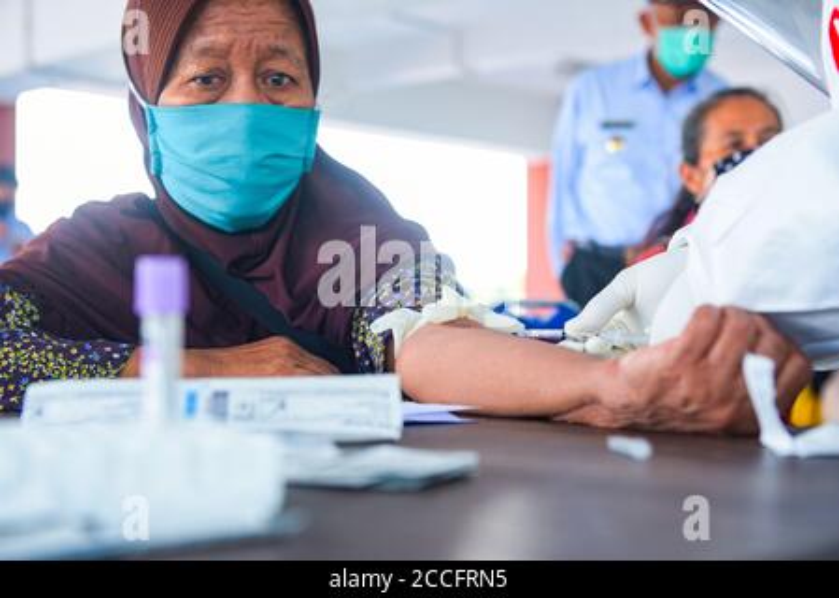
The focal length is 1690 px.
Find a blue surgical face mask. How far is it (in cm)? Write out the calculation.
Position in the image: (232, 159)
Edges: (152, 157), (312, 159)
Size in pixels = √((312 - 152)² + (159 - 157)²) = 160 px
Actual size ≈ 15.8 cm
Depth = focal length × actual size / size in pixels = 1690 × 15.8 / 160 = 166.9 cm
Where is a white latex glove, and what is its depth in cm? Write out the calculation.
Position in the image: (626, 307)
Edges: (572, 348), (686, 249)
Size in pixels = √((686 - 572)² + (348 - 249)²) = 151 px
Actual size ≈ 11.8 cm
Depth = focal length × actual size / size in pixels = 1690 × 11.8 / 151 = 132.1 cm
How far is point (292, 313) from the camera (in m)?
1.61
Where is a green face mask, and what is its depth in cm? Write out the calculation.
Position in the image: (684, 49)
Edges: (656, 55), (712, 43)
Size in pixels = √((712 - 656)² + (55 - 43)²) = 57 px
Actual size ≈ 10.8 cm
Depth = focal length × actual size / size in pixels = 1690 × 10.8 / 57 = 320.2 cm
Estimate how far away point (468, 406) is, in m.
1.28
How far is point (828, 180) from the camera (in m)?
1.12
